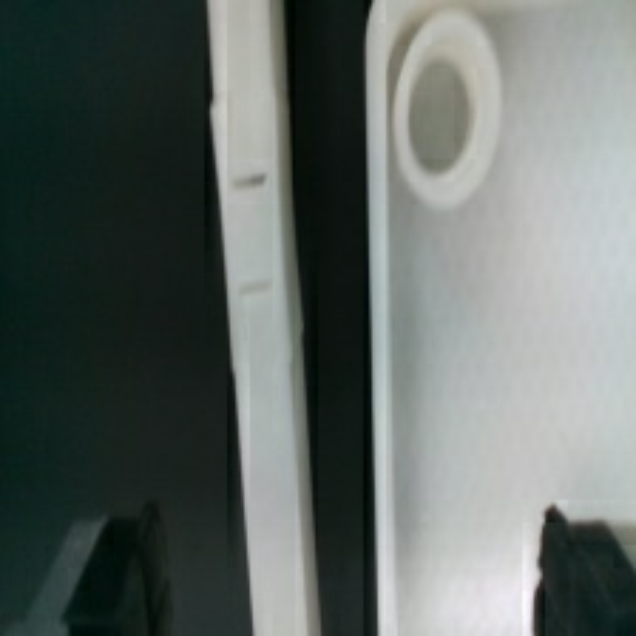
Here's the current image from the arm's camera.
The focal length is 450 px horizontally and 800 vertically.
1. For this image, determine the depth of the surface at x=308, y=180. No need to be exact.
Maybe 18 centimeters.
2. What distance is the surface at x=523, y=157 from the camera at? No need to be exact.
17 centimeters from the camera.
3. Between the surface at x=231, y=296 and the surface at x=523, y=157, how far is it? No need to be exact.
11 centimeters or so.
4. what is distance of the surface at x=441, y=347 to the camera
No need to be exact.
The surface at x=441, y=347 sits about 18 centimeters away.
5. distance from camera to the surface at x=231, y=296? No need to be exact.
Estimated at 16 centimeters.
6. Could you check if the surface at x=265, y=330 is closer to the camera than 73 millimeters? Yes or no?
No
